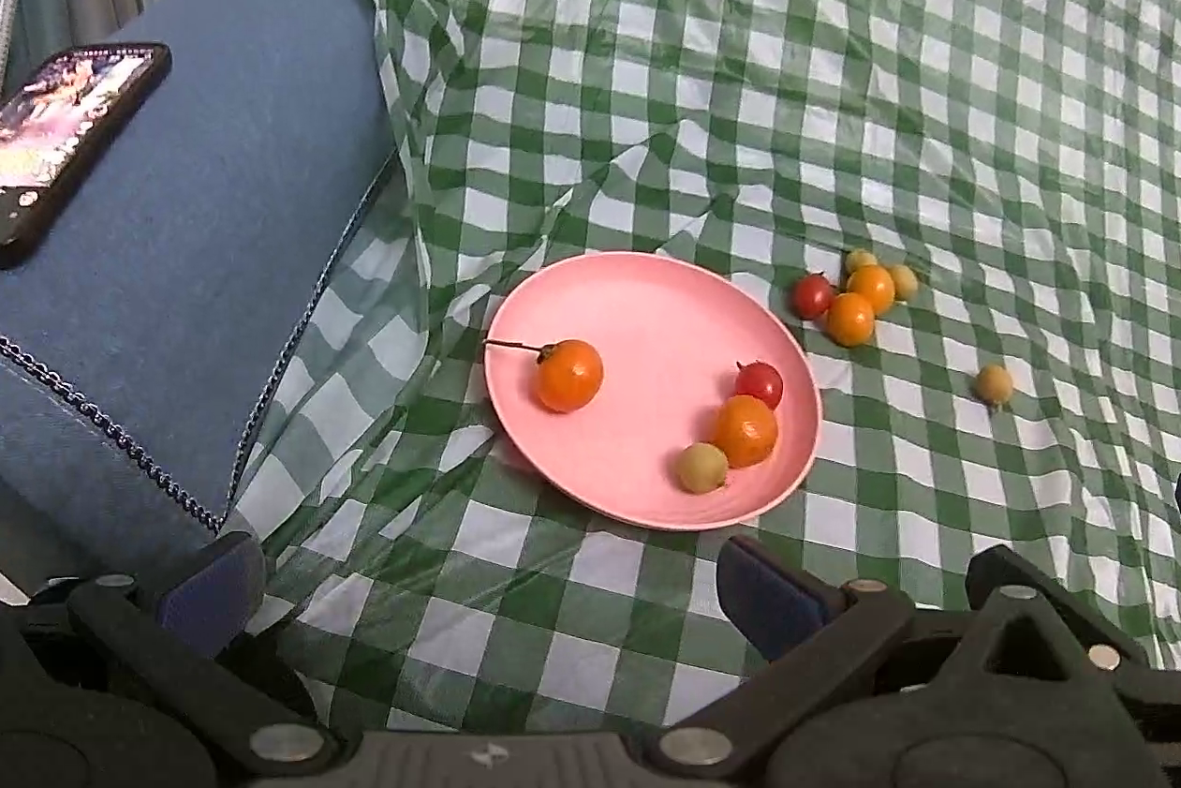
how wide the round pink plastic plate at column 671, row 331 is? Answer in millimetres. Tell me briefly.
Answer:
Around 197 millimeters, I'd say.
The pale yellow-green round fruit at column 698, row 466 is how far from the camera? Answer in millimetres. Tell me briefly.
Answer:
Somewhere near 346 millimeters.
What's nearer the camera in this picture, the black smartphone at column 6, row 186 or the round pink plastic plate at column 671, row 331? Tell me briefly.
Answer:
Closer: the black smartphone
